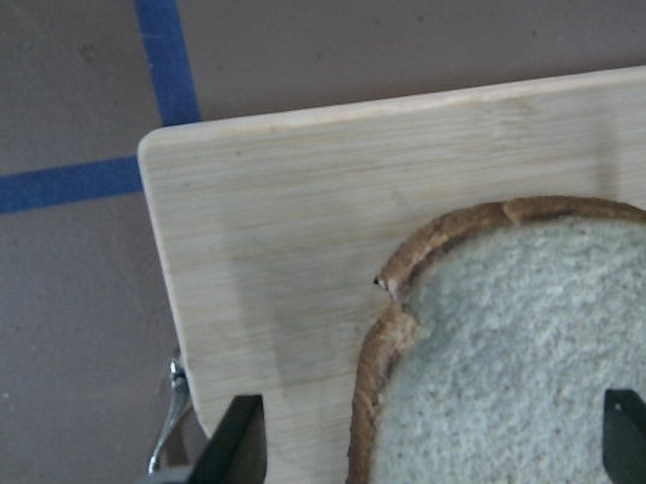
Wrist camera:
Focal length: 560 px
Relative to the gripper's fingertips, the bread is positioned 2.2 centimeters to the right, 3.7 centimeters up and 2.6 centimeters back.
